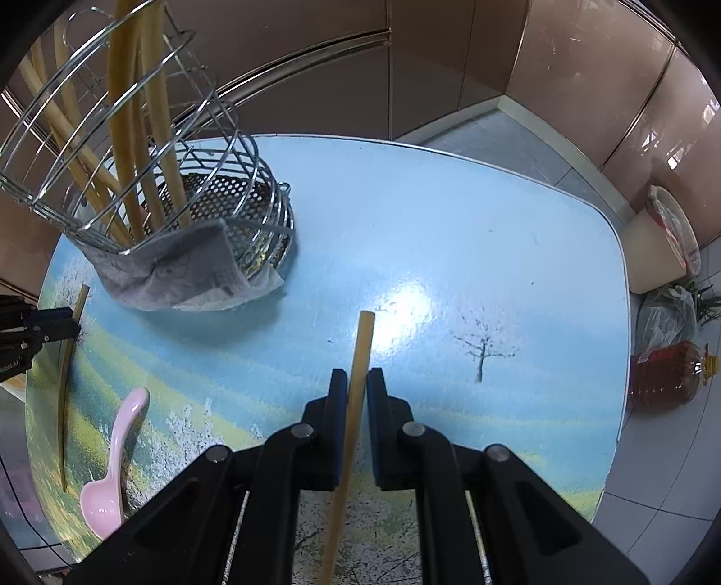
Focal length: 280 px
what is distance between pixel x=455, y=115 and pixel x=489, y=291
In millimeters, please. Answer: Approximately 804 mm
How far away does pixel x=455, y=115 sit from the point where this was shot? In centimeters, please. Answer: Approximately 67.3 cm
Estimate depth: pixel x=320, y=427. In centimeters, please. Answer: Approximately 8.2 cm
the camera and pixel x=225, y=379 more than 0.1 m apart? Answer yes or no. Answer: Yes
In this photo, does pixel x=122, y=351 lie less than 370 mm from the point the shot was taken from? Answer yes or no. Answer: Yes
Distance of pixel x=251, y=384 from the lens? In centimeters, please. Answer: Approximately 15.4 cm
